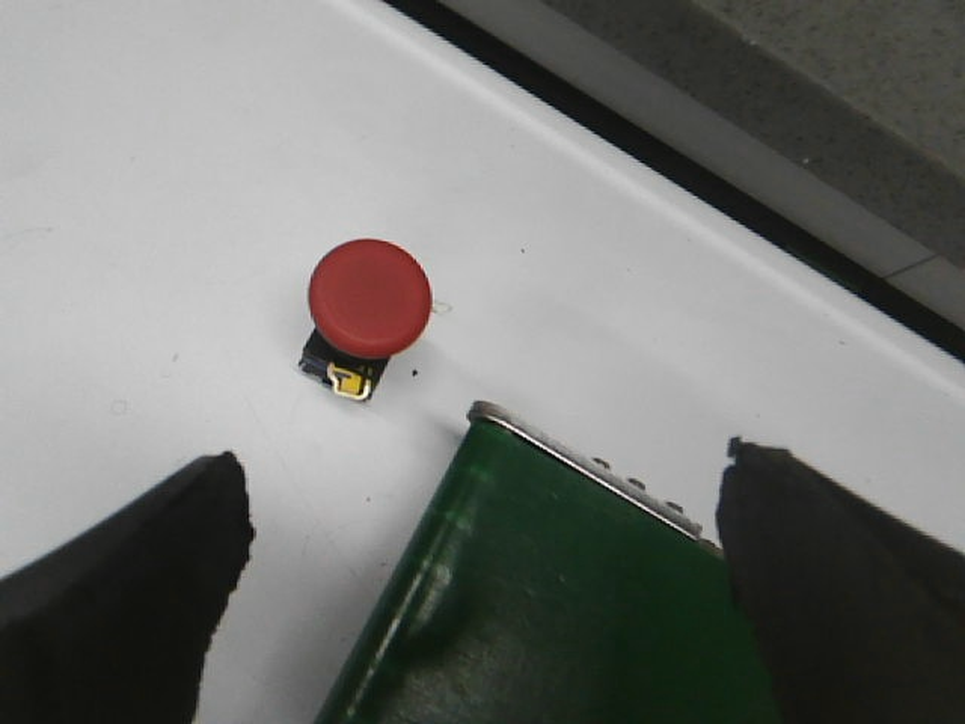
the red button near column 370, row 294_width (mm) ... 37
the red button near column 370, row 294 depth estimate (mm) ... 230
